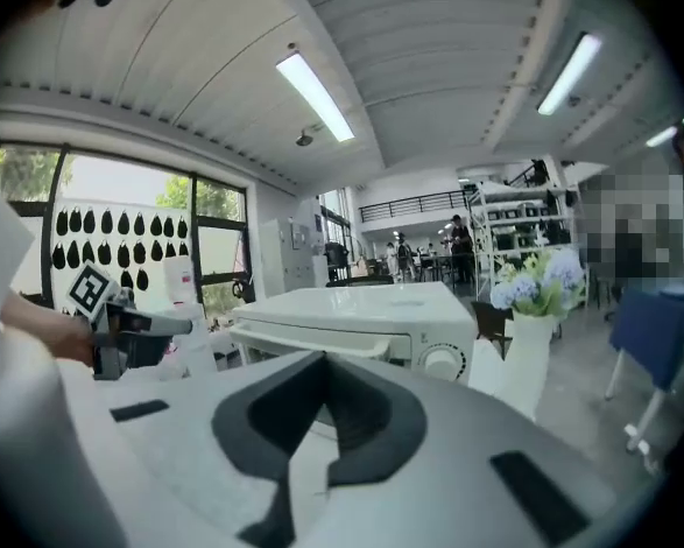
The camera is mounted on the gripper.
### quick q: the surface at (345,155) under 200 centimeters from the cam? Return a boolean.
false

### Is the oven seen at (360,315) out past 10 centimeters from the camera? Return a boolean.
true

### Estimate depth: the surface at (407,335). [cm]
approx. 19.4 centimeters

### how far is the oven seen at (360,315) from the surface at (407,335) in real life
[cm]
approx. 6.6 centimeters

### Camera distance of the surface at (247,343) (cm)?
approx. 25.1 centimeters

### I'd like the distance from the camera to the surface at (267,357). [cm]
approx. 35.4 centimeters

